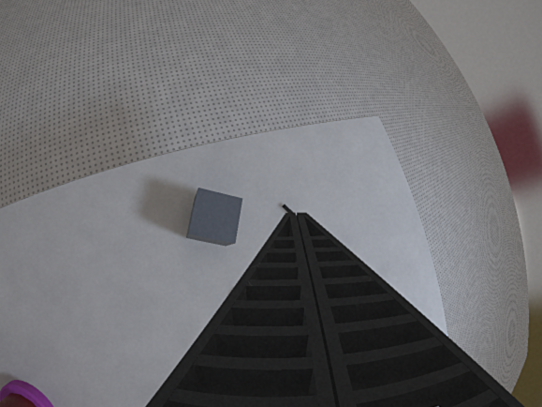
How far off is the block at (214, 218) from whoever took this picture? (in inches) Around 9.9 in.
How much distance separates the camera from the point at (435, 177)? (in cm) About 173.1 cm from the camera.
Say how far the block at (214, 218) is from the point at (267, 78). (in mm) That's roughly 1260 mm.
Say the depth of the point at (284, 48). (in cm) Looks like 140.5 cm.
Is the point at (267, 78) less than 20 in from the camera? No.
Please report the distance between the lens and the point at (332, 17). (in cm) It's roughly 175.0 cm from the lens.
